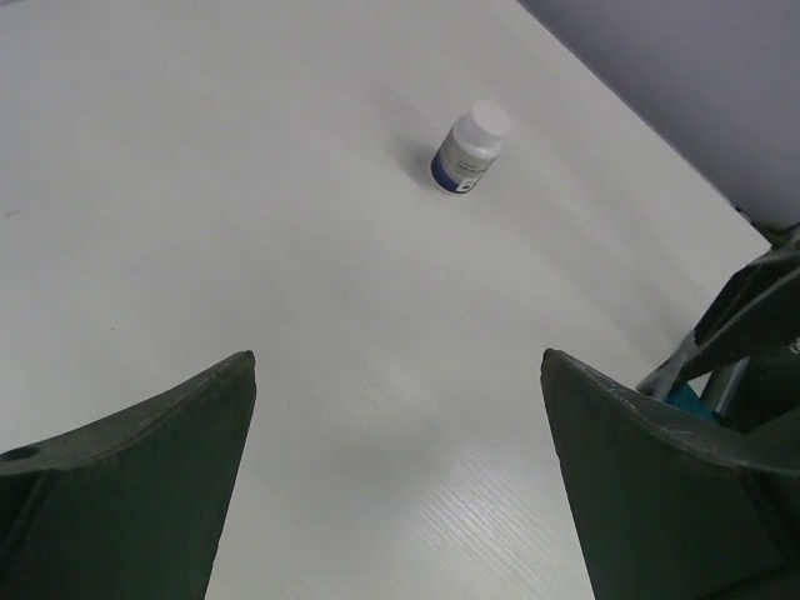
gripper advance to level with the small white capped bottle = 0.304 m
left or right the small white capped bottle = Right
